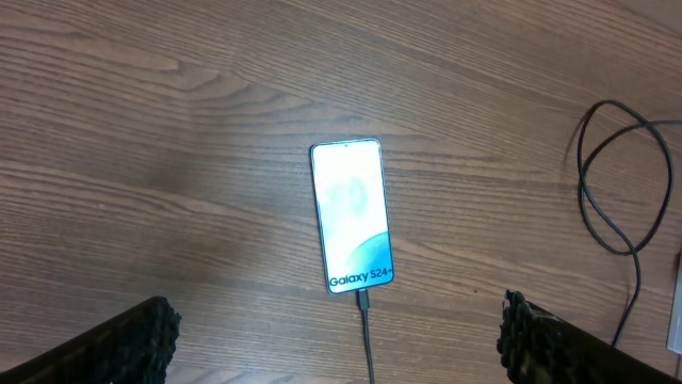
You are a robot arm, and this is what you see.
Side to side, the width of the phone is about 7 cm.
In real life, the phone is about 16 cm long.
